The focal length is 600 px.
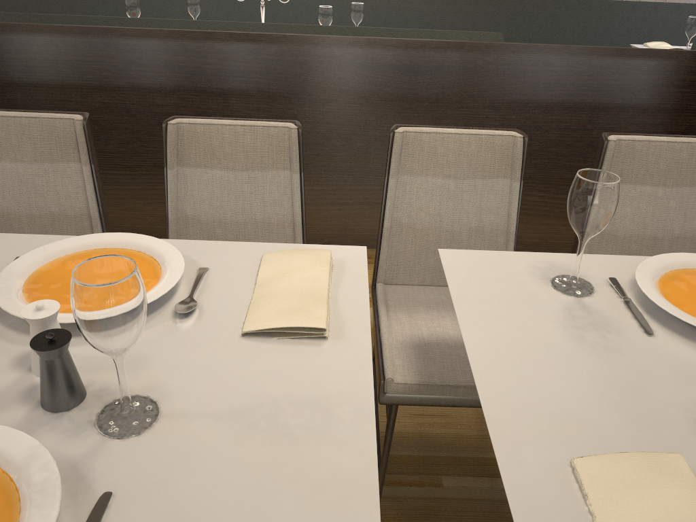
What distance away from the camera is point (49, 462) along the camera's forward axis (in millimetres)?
701

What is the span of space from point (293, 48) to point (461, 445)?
1.67m

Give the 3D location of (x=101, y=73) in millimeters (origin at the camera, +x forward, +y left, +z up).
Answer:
(2550, 1043, 689)

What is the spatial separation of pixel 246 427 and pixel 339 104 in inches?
78.0

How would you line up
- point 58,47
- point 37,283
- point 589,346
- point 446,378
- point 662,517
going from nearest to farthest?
point 662,517 → point 589,346 → point 37,283 → point 446,378 → point 58,47

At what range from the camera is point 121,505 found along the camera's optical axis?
27.2 inches

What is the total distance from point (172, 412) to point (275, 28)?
211 centimetres

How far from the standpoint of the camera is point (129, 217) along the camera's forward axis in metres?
2.85

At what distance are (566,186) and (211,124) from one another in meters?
1.81

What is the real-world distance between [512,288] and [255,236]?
78 centimetres

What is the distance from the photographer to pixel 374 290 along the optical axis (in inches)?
68.4

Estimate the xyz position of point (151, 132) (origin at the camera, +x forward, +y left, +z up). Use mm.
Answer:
(2665, 871, 455)

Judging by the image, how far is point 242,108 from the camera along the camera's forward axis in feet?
8.58

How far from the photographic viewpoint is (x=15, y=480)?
2.27ft

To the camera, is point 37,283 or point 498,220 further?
point 498,220

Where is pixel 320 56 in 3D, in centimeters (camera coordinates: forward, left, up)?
(252, 11, 75)

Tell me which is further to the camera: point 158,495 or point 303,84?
point 303,84

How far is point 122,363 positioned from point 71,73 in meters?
2.16

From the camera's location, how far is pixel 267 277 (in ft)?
3.75

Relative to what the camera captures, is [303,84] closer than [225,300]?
No

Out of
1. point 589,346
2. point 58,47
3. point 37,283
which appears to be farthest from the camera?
point 58,47

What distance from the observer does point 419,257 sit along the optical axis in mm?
1708

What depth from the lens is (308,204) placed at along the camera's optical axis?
111 inches
